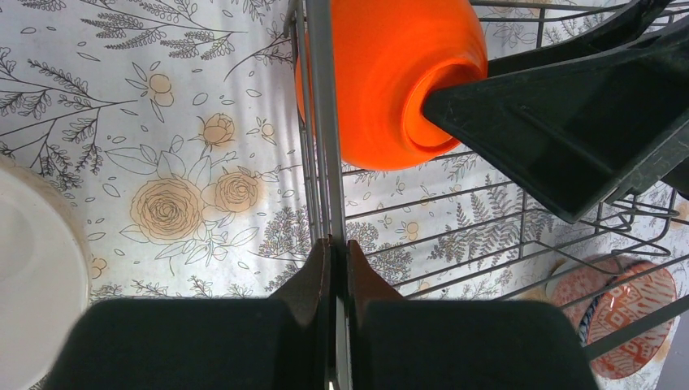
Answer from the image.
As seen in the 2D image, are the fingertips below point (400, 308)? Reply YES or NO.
NO.
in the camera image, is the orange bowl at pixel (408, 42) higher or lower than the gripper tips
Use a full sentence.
In the camera image, the orange bowl at pixel (408, 42) appears higher than the gripper tips.
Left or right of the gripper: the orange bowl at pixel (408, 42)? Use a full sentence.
The lateral correction needed for the orange bowl at pixel (408, 42) is to the right.
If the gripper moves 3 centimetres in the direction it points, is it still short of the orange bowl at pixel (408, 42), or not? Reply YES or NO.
YES.
